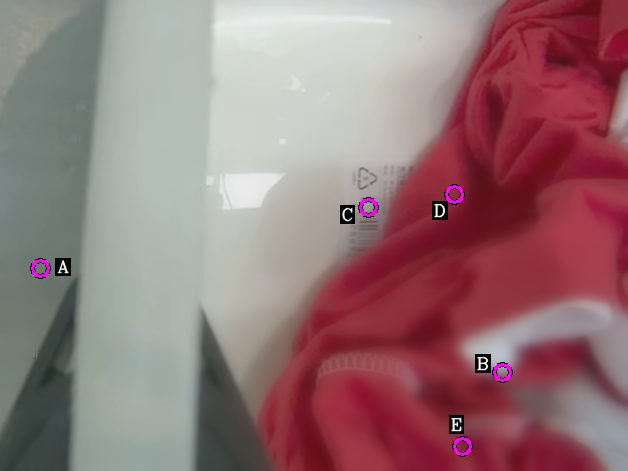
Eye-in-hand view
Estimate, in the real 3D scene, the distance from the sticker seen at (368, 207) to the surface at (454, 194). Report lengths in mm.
about 25 mm

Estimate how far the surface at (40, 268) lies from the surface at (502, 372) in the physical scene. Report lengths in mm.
about 137 mm

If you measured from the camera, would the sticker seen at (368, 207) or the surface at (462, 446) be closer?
the surface at (462, 446)

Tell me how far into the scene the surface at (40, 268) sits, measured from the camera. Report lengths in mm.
about 199 mm

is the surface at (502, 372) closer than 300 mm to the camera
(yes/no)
yes

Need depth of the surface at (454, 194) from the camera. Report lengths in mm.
about 213 mm

